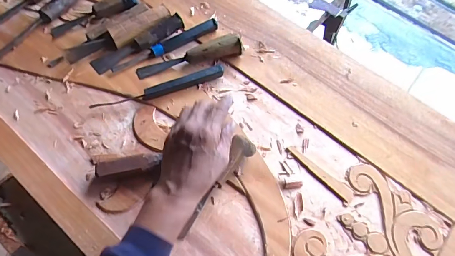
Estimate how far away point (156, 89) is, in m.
0.55
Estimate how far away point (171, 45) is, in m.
0.60
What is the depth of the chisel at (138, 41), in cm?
59.9
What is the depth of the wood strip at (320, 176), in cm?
51.8
